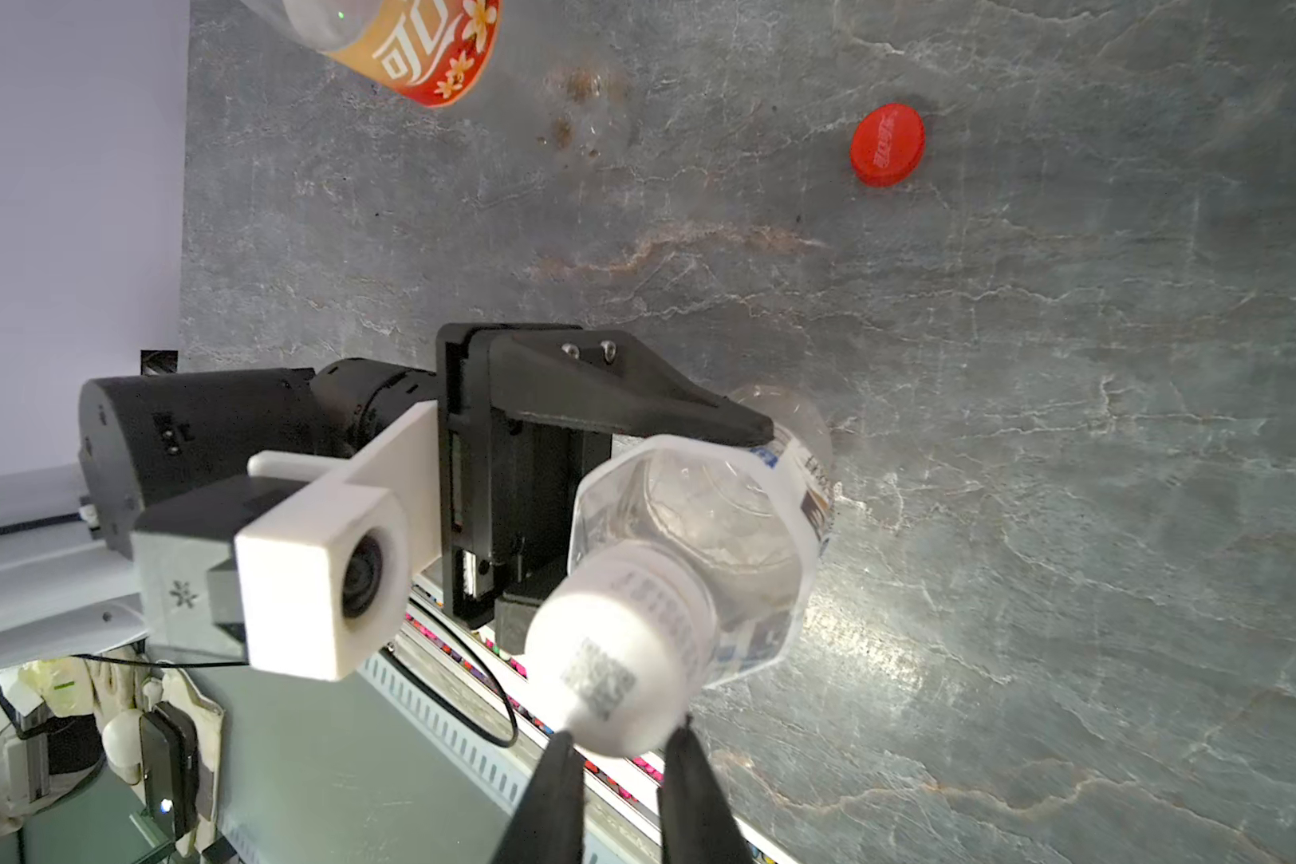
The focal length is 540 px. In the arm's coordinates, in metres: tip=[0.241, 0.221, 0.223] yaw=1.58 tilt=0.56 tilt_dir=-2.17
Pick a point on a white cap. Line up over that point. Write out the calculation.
White cap: at (620, 638)
Where the gripper would land: (805, 506)
Error right in the picture ~ 0.001 m
Error up in the picture ~ 0.024 m, ignoring height (the point only appears below the landing spot because of the viewpoint)
Picture right, in the arm's axes = (cos(yaw), sin(yaw)) = (cos(1.58), sin(1.58)) = (-0.009, 1.000)
Picture up, in the arm's axes = (-sin(yaw), cos(yaw)) = (-1.000, -0.009)
Move = error right * picture right + error up * picture up = 0.001 * (-0.009, 1.000) + 0.024 * (-1.000, -0.009) = (-0.024, 0.001) m
Target = tip + move = (0.241, 0.221) + (-0.024, 0.001) = (0.217, 0.222) m
Distance to move = sqrt((-0.024)**2 + 0.001**2) = 0.024 m
Lined up already (within 0.02 m)? 0.024 >= 0.02, so no
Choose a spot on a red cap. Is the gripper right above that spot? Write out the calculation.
Red cap: at (891, 132)
Where the gripper would land: (805, 506)
Error right in the picture ~ 0.028 m
Error up in the picture ~ 0.161 m
Picture right, in the arm's axes = (cos(yaw), sin(yaw)) = (cos(1.58), sin(1.58)) = (-0.009, 1.000)
Picture up, in the arm's axes = (-sin(yaw), cos(yaw)) = (-1.000, -0.009)
Move = error right * picture right + error up * picture up = 0.028 * (-0.009, 1.000) + 0.161 * (-1.000, -0.009) = (-0.161, 0.027) m
Target = tip + move = (0.241, 0.221) + (-0.161, 0.027) = (0.080, 0.248) m
Distance to move = sqrt((-0.161)**2 + 0.027**2) = 0.163 m
Lined up (within 0.02 m)? 0.163 >= 0.02, so no
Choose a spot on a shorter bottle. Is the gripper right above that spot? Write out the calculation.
Shorter bottle: at (678, 601)
Where the gripper would land: (805, 506)
Error right in the picture ~ 0.007 m, ignoring height (the point only appears left of the landing spot because of the viewpoint)
Error up in the picture ~ 0.027 m, ignoring height (the point only appears below the landing spot because of the viewpoint)
Picture right, in the arm's axes = (cos(yaw), sin(yaw)) = (cos(1.58), sin(1.58)) = (-0.009, 1.000)
Picture up, in the arm's axes = (-sin(yaw), cos(yaw)) = (-1.000, -0.009)
Move = error right * picture right + error up * picture up = 0.007 * (-0.009, 1.000) + 0.027 * (-1.000, -0.009) = (-0.027, 0.007) m
Target = tip + move = (0.241, 0.221) + (-0.027, 0.007) = (0.214, 0.228) m
Distance to move = sqrt((-0.027)**2 + 0.007**2) = 0.028 m
Lined up (within 0.02 m)? 0.028 >= 0.02, so no
